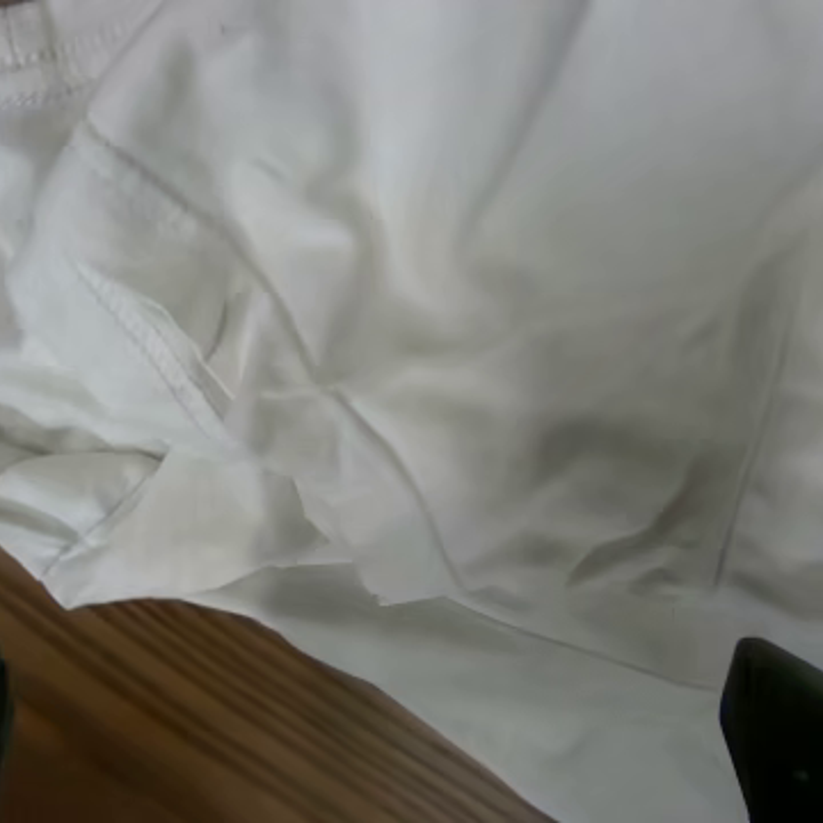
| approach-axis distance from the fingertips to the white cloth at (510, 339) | 9 cm. |
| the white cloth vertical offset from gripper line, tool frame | 1 cm up. |
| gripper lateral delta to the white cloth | 3 cm right. |
